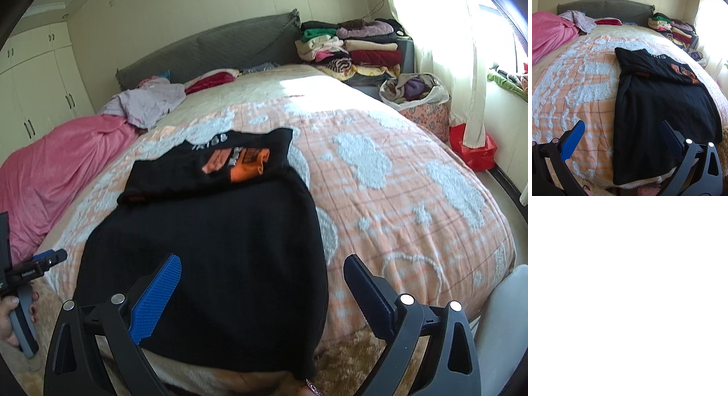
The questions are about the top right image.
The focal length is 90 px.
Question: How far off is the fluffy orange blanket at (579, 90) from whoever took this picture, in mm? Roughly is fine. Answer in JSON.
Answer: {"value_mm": 205}

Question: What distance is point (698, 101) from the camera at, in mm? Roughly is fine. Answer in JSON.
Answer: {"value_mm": 254}

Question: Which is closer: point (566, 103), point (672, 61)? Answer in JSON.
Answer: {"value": "point (566, 103)"}

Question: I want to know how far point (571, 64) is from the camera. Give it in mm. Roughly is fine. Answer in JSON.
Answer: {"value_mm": 269}

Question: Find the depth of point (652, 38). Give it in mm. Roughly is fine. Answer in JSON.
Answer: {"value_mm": 819}

